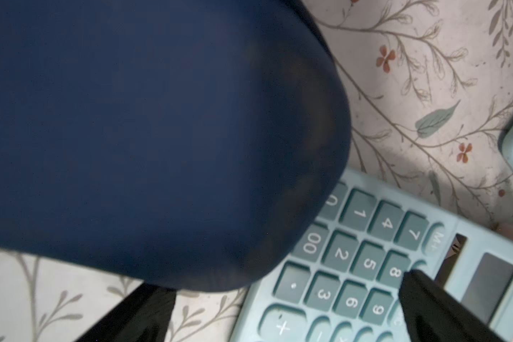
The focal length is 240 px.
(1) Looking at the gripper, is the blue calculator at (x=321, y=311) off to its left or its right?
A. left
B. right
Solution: B
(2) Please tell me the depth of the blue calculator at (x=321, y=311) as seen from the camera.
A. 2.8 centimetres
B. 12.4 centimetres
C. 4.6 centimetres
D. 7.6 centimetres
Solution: B
